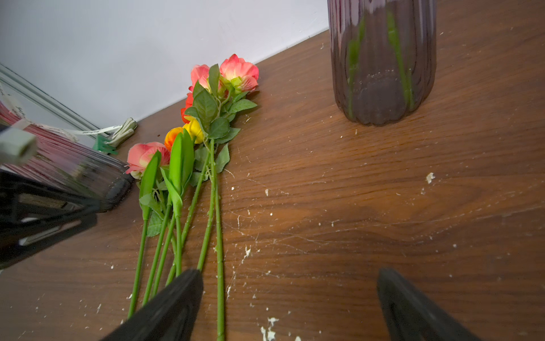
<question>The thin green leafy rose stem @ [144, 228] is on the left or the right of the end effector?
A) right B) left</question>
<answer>B</answer>
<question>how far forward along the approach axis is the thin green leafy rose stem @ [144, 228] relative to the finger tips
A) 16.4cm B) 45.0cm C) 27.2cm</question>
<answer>A</answer>
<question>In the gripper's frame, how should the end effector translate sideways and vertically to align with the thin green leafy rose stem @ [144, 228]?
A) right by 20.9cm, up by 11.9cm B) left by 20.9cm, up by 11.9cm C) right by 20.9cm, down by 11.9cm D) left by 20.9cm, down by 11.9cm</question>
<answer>D</answer>
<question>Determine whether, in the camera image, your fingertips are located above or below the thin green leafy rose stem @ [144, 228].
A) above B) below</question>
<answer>B</answer>
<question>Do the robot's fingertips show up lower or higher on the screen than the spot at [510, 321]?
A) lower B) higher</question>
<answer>B</answer>
